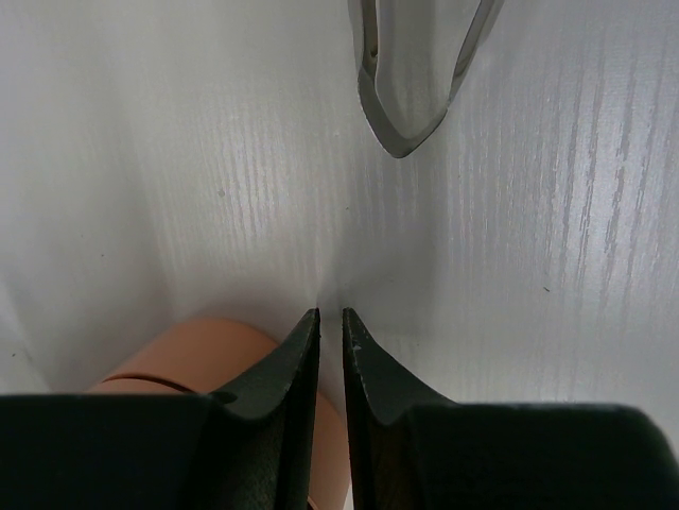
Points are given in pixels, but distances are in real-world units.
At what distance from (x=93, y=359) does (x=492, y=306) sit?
7.29 inches

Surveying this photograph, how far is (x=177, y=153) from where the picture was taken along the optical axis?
143 mm

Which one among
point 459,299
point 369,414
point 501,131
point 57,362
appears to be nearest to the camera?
point 369,414

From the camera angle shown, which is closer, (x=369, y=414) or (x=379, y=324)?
(x=369, y=414)

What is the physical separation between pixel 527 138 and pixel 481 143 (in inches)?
0.47

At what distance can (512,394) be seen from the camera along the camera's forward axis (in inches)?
5.64

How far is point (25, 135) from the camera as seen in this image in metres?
0.159

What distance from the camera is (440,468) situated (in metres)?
0.032

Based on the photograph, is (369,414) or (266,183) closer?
(369,414)

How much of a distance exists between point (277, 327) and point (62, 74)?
11.8 cm

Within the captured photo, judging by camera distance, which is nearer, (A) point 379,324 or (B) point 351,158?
(B) point 351,158

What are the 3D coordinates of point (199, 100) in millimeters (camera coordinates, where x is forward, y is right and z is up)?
(133, -45, 51)

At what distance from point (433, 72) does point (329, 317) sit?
0.286 feet

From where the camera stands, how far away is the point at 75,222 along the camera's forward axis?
169mm

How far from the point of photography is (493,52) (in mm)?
106

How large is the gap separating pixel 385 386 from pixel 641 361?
0.095 m

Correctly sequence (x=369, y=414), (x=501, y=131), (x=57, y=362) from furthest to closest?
1. (x=57, y=362)
2. (x=501, y=131)
3. (x=369, y=414)

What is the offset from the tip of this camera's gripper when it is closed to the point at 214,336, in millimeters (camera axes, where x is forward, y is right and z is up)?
(2, -42, -8)

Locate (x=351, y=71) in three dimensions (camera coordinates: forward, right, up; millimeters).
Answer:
(117, 4, 53)

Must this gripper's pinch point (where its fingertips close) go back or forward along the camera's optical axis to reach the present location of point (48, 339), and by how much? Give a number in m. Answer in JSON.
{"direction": "forward", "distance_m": 0.055}

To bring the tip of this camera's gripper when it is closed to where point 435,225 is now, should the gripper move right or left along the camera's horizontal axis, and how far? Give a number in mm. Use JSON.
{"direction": "right", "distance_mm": 33}

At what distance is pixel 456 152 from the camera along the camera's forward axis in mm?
118

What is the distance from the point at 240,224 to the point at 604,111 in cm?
11.4

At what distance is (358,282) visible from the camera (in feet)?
0.470

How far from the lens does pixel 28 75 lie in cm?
14.8

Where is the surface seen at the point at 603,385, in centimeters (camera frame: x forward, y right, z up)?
(13.3, 8.5, -4.1)

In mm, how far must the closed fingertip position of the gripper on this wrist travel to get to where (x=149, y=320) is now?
85
